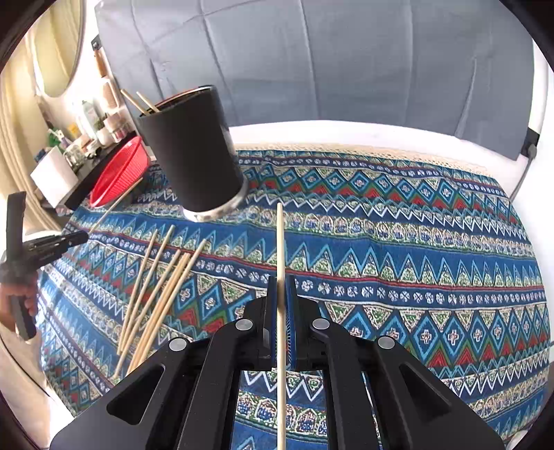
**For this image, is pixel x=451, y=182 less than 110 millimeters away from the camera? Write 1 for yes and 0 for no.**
0

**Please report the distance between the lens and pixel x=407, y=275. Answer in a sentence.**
Pixel x=407, y=275 lies at roughly 190 millimeters from the camera.

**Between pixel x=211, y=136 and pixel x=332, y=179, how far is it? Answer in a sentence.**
The real-world distance between pixel x=332, y=179 and pixel x=211, y=136 is approximately 183 millimeters.

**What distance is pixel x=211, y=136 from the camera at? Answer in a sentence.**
The scene depth at pixel x=211, y=136 is 223 millimeters.

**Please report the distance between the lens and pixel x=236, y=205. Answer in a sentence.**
The photo places pixel x=236, y=205 at a depth of 299 millimeters.

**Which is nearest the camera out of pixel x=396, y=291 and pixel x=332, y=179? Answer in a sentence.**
Out of pixel x=396, y=291 and pixel x=332, y=179, closest to the camera is pixel x=396, y=291.

